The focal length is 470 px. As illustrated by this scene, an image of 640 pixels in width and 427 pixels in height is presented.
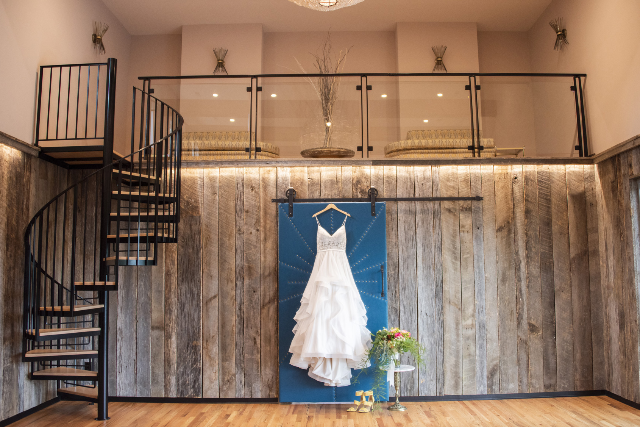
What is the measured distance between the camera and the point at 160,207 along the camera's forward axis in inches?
194

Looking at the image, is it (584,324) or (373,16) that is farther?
(373,16)

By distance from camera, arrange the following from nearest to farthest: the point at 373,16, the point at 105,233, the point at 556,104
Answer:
the point at 105,233, the point at 556,104, the point at 373,16

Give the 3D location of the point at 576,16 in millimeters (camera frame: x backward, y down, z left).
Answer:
(-5376, -2285, -2977)

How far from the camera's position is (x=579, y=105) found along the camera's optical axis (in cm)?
504

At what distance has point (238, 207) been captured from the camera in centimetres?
495

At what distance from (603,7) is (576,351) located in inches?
140

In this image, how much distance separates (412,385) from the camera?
4.73 m

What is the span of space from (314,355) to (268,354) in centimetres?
66

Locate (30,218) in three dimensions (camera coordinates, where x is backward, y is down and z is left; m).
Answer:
(-4.40, 0.04, 2.70)

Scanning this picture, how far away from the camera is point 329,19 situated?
258 inches

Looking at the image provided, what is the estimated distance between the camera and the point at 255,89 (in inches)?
201

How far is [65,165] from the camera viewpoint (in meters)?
5.02

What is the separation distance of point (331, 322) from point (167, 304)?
5.76ft

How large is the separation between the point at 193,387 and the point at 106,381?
88 cm

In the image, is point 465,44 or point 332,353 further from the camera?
point 465,44

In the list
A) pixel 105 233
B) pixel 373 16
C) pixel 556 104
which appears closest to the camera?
pixel 105 233

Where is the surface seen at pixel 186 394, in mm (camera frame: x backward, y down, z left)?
(-4773, 1818, 1340)

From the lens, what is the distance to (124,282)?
4.90m

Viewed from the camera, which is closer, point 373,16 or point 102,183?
point 102,183

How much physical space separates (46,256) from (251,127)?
2.28 metres

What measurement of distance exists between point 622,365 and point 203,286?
4.17 metres

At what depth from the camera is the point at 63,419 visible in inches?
168
